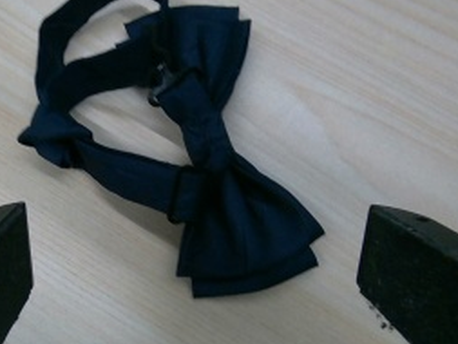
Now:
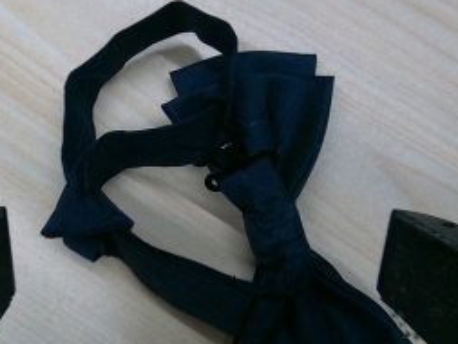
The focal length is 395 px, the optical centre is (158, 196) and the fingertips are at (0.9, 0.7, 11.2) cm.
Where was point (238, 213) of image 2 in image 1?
[178, 129]
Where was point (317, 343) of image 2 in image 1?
[239, 222]
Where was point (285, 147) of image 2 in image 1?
[212, 72]
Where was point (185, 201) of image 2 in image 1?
[138, 125]
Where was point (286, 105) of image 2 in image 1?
[213, 42]
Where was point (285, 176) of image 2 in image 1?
[211, 93]
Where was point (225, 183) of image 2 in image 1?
[163, 99]
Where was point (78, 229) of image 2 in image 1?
[46, 133]
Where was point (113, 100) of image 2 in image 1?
[80, 48]
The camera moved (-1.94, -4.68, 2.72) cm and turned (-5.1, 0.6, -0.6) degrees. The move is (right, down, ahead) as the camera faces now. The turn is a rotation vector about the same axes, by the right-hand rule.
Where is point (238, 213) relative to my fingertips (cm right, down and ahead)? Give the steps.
Same point in image 1: (178, 129)
Lens distortion: small
With the camera's turn undone = (178, 129) rotated by (5.1, -0.6, 0.6) degrees = (175, 92)
Shift in y = 92 - 213 = -121 px
Pixels from centre = 92 - 196 = -104 px
Depth = (focal length * move down - pixels from centre * move ahead) / shift = (395 * (-4.68) - (-104) * 2.72) / (-121) = (-1848.6 - (-282.88)) / (-121) = -1565.72 / (-121) = 12.9 cm
Right of the camera = (x - centre x) * depth / focal length = (238 - 158) * 12.9 / 395 = 2.6 cm
Down from the camera = (y - centre y) * depth / focal length = (213 - 196) * 12.9 / 395 = 0.6 cm
Offset = (right, down, depth) - fingertips = (2.6, 0.6, 12.9) - (0.9, 0.7, 11.2) = (1.7, -0.1, 1.7) cm
Between the fingers? no
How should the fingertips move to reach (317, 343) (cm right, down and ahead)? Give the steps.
Same point in image 1: (239, 222)
Lens distortion: small
With the camera's turn undone = (239, 222) rotated by (5.1, -0.6, 0.6) degrees = (234, 188)
Shift in y = 188 - 343 = -155 px
Pixels from centre = 188 - 196 = -8 px
Depth = (focal length * move down - pixels from centre * move ahead) / shift = (395 * (-4.68) - (-8) * 2.72) / (-155) = (-1848.6 - (-21.76)) / (-155) = -1826.84 / (-155) = 11.8 cm
Right of the camera = (x - centre x) * depth / focal length = (317 - 158) * 11.8 / 395 = 4.7 cm
Down from the camera = (y - centre y) * depth / focal length = (343 - 196) * 11.8 / 395 = 4.4 cm
Offset = (right, down, depth) - fingertips = (4.7, 4.4, 11.8) - (0.9, 0.7, 11.2) = (3.8, 3.7, 0.6) cm
Between the fingers? no
